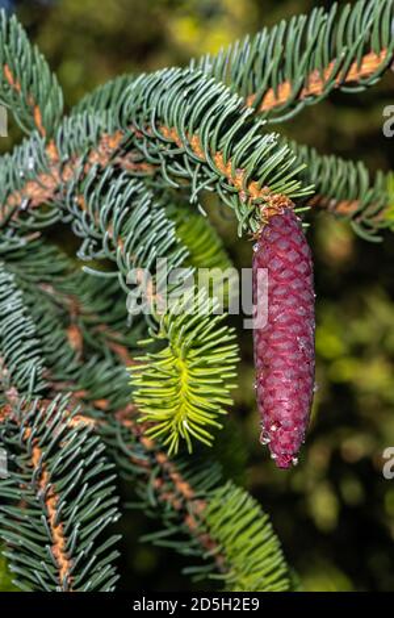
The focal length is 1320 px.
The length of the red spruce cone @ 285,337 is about 3.3 in.
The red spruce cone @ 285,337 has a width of 0.7 in.
